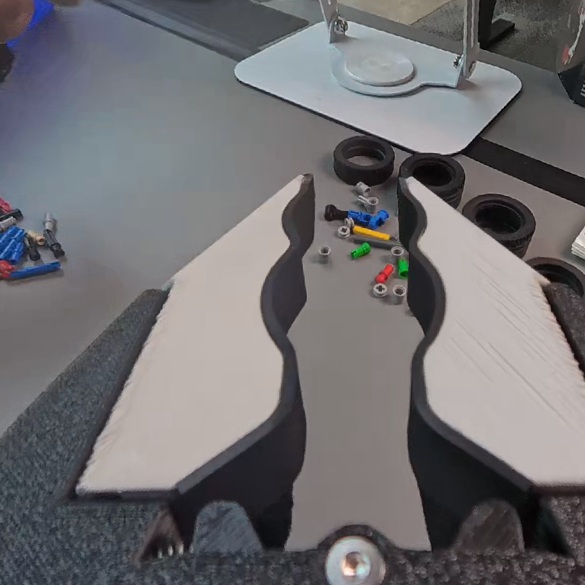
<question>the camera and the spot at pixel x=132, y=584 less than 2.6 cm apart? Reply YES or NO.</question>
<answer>NO</answer>
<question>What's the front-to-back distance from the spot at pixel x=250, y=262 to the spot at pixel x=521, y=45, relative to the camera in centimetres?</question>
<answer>185.7</answer>
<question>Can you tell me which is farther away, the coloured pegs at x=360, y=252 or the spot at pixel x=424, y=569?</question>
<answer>coloured pegs at x=360, y=252</answer>
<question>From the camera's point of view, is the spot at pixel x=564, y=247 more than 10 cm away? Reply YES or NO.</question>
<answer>YES</answer>
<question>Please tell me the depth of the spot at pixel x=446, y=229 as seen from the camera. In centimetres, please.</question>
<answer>10.7</answer>
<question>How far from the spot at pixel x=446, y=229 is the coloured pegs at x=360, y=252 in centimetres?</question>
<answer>19.6</answer>
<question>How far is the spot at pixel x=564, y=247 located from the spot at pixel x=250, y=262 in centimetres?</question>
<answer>26.8</answer>
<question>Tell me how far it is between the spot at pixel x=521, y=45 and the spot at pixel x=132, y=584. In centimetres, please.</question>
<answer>239.7</answer>
